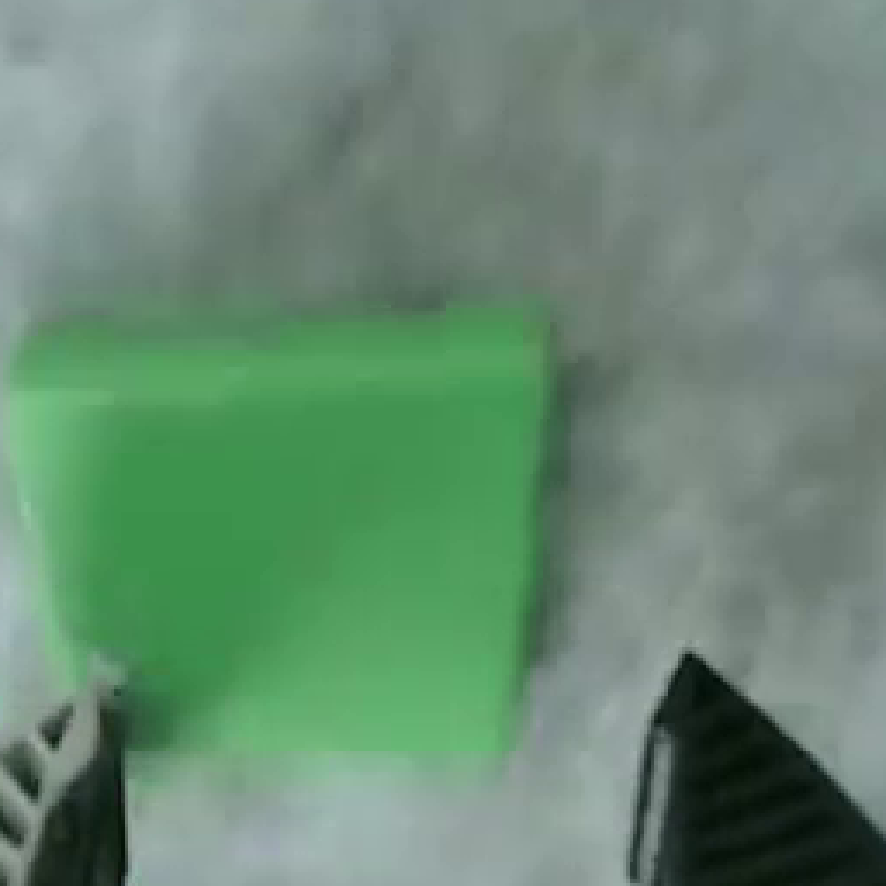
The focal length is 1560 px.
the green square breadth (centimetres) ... 4
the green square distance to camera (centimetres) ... 11
